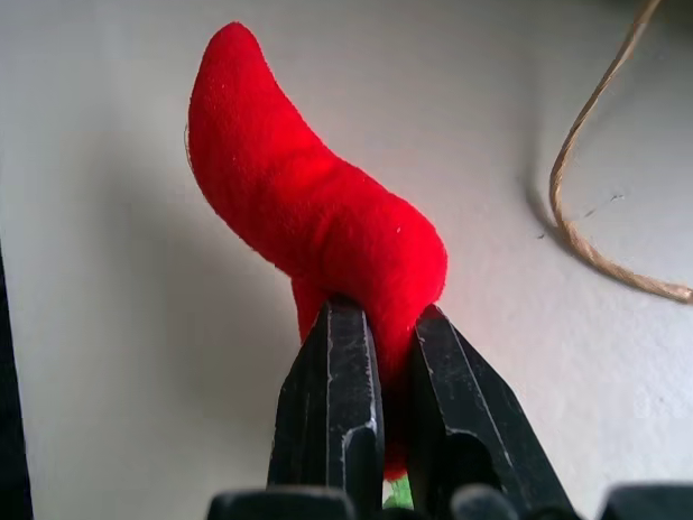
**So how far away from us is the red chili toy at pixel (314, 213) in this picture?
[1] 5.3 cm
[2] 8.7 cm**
2

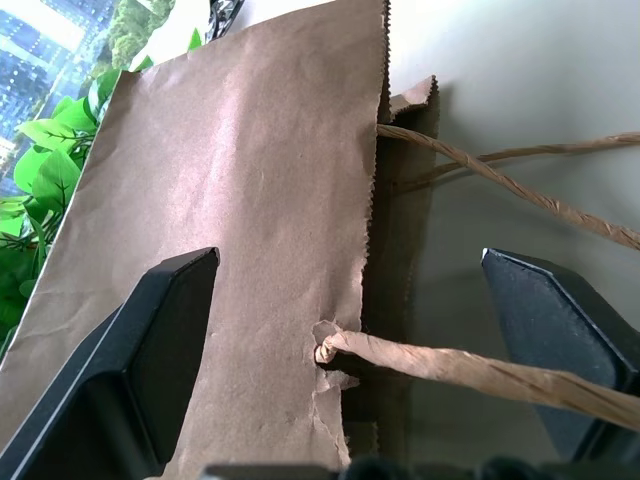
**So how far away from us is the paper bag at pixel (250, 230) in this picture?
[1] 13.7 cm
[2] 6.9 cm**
1

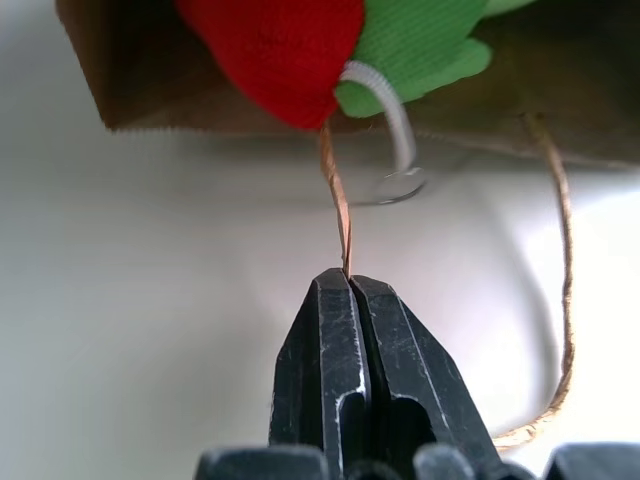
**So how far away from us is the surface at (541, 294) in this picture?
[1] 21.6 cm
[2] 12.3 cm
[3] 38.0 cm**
2

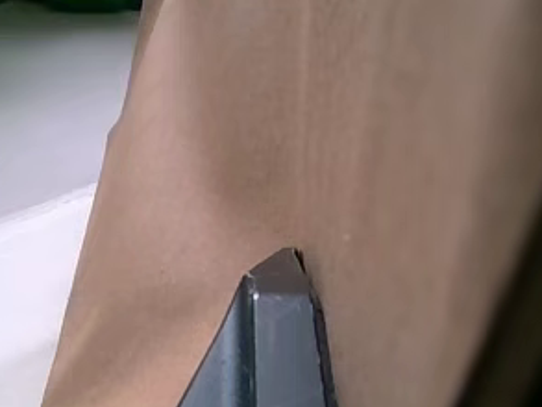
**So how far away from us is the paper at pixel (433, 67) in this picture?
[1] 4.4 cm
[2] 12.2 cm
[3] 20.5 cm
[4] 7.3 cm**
4

